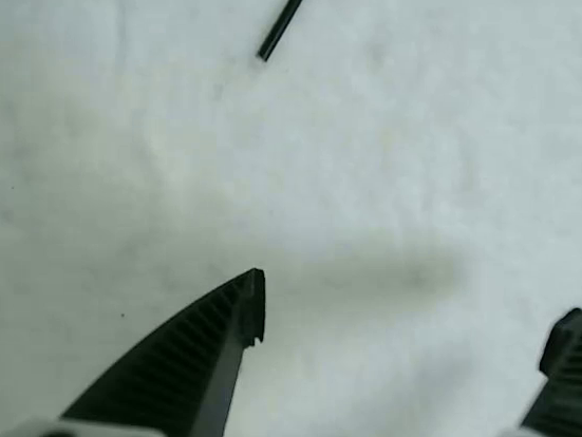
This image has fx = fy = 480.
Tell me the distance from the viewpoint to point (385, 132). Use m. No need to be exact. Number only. 0.14
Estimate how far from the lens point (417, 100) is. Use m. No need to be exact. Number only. 0.14
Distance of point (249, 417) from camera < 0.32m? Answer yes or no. yes
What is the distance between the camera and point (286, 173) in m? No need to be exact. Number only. 0.14
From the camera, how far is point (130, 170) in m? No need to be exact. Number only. 0.14
